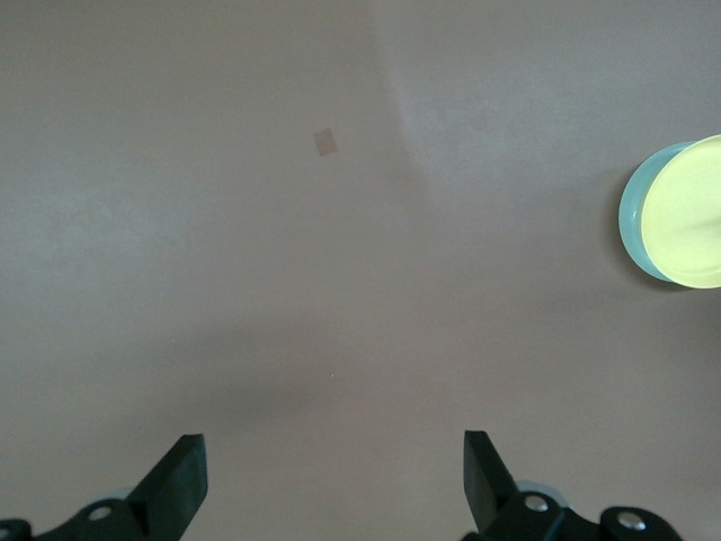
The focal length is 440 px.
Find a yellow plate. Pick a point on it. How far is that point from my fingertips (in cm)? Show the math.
Where the fingertips would meet: pixel (336, 440), depth ≈ 16.4 cm
Yellow plate: pixel (699, 213), depth ≈ 54.1 cm
Forward = object depth - fingertip depth = 54.1 - 16.4 = 37.7 cm
Right of the fingertips ≈ 42.9 cm
Down from the fingertips ≈ -13.9 cm
Distance = √(forward² + right² + down²) = √(37.7² + 42.9² + (-13.9)²) = 58.8 cm
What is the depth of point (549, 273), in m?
0.573
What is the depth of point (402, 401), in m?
0.595
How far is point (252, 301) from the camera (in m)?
0.578
